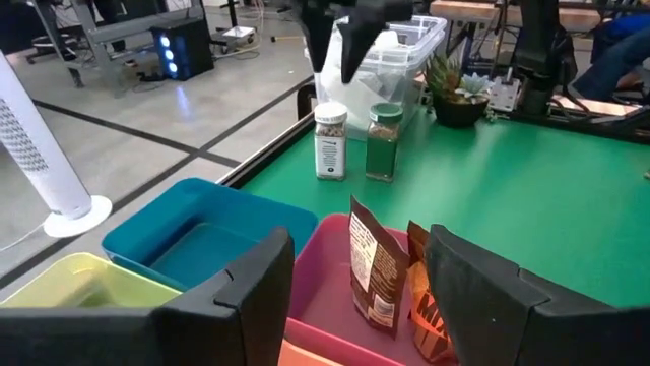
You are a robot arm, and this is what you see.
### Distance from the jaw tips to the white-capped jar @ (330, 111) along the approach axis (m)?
0.362 m.

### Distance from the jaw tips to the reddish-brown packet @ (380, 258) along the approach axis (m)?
0.122 m.

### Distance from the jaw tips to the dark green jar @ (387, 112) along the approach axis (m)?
0.352 m.

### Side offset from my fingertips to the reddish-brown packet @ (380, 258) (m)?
0.029 m right.

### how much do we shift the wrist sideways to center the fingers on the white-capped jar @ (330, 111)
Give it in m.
0.008 m left.

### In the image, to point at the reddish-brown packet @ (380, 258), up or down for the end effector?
Down.

